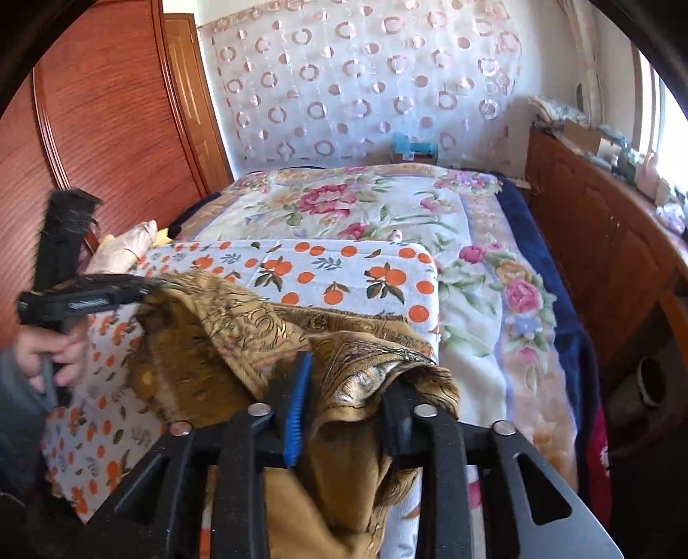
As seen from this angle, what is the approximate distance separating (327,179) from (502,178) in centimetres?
87.6

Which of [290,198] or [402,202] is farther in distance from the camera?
[290,198]

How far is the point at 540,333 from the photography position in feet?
1.62

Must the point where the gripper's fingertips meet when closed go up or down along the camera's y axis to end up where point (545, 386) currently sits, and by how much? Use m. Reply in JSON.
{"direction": "down", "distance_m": 0.158}

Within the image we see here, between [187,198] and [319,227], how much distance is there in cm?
75.2

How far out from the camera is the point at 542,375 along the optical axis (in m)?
0.42

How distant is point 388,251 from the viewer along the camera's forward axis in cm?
33.5

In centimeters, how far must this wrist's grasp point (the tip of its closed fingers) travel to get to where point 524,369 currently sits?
51.0

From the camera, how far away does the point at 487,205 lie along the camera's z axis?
889 millimetres

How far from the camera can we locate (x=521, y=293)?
0.58 m

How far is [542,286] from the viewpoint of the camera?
0.59 metres

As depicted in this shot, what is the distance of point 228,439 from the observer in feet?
0.20

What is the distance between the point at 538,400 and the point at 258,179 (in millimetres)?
1468

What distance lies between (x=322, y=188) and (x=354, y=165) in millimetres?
885

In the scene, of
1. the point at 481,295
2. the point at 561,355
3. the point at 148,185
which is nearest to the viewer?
the point at 561,355

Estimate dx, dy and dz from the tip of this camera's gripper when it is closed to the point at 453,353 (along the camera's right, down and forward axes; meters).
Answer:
(0.224, 0.085, 0.368)

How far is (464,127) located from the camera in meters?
1.42

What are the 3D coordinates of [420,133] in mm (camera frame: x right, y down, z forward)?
(542, -1116, 1563)

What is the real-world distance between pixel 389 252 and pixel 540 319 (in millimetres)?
483

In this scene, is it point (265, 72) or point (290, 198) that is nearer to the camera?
point (290, 198)

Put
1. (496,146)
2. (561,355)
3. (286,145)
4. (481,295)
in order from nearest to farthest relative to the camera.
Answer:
(561,355) < (481,295) < (496,146) < (286,145)

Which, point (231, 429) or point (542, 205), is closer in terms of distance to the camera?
point (231, 429)

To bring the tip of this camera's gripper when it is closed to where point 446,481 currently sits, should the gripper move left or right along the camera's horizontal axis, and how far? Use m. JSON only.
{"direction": "right", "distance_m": 0.023}

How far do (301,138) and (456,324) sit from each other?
183.1 cm

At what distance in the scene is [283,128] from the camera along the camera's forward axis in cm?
171.3

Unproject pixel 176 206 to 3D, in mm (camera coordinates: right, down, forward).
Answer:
(-781, -408, 1019)

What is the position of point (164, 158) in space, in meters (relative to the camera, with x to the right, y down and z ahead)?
(-0.809, -0.610, 0.884)
